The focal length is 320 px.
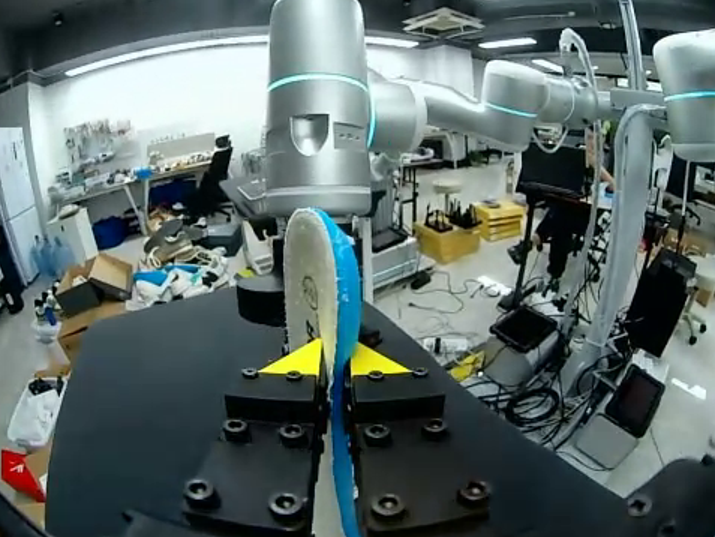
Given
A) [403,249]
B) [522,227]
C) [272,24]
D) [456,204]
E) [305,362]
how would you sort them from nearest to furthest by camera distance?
[305,362] → [272,24] → [403,249] → [456,204] → [522,227]

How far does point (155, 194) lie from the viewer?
137.72 inches

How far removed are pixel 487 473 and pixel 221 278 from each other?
1217 mm

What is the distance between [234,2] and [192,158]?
2334 millimetres

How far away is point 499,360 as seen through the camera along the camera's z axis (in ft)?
3.72

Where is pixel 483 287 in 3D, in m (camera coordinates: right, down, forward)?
(0.874, 0.147, 2.088)

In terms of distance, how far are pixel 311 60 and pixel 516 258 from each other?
5.686 feet

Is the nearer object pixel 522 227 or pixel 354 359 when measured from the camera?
pixel 354 359

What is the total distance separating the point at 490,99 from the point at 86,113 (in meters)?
5.04

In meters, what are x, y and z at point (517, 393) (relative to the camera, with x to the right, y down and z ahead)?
(0.650, 0.526, 1.103)

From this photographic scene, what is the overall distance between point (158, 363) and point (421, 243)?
2.23 meters

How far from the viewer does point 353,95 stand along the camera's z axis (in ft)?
0.78

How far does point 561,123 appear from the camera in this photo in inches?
24.56

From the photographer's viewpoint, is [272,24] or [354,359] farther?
[272,24]

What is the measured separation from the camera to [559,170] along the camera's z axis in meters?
1.26

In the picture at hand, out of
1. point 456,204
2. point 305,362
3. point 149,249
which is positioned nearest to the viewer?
point 305,362

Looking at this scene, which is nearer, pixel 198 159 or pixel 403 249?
pixel 403 249

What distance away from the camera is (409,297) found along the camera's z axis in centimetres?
205.6

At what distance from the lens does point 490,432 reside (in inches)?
14.64

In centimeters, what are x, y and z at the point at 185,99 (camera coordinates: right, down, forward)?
(-244.1, -233.4, 353.5)

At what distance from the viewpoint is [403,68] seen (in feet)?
16.64

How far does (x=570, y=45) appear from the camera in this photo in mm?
569

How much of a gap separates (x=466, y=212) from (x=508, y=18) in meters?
4.00
